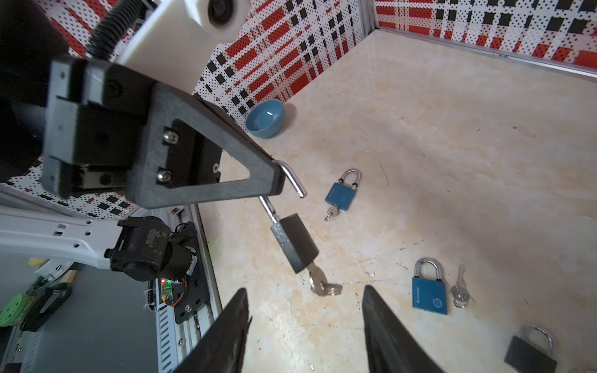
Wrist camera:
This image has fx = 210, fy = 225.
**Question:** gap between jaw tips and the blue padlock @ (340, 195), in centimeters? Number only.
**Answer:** 29.9

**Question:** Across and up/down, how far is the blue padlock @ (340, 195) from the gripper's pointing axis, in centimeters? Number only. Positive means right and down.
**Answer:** [7.4, 10.4]

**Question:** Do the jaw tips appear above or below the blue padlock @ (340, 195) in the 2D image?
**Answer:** below

